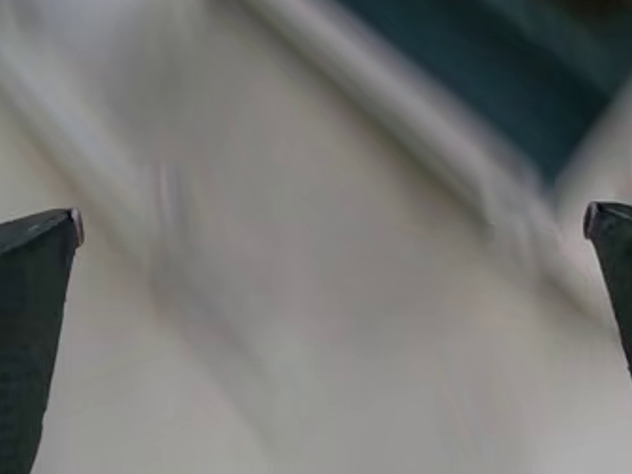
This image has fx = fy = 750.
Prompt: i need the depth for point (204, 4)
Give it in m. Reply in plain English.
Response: I'd estimate 0.37 meters.

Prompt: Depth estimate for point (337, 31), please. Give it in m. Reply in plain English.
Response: 0.34 meters.

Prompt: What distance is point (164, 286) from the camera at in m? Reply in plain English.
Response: It's about 0.24 meters away.

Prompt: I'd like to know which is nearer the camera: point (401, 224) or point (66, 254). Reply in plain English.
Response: point (66, 254)

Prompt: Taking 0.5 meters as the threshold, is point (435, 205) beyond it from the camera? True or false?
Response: false

